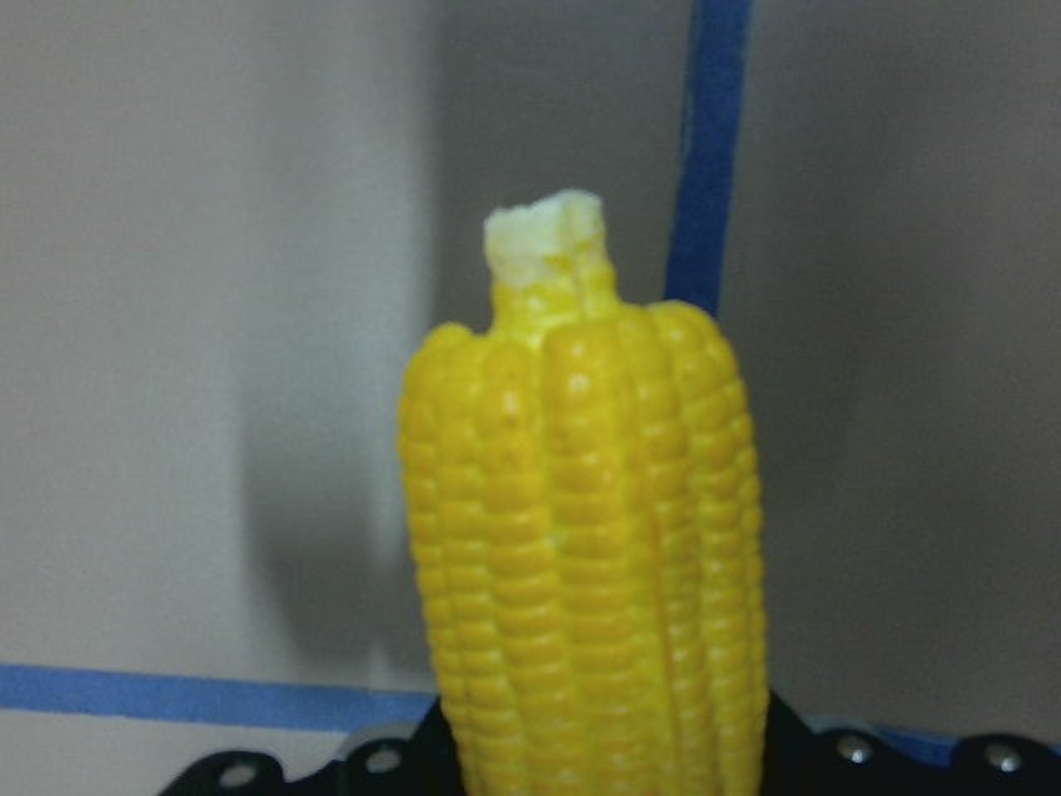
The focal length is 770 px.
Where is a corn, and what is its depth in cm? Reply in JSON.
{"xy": [576, 448], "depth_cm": 9.1}
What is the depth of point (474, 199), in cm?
14.6
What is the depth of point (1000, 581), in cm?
15.5
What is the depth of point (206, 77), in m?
0.141
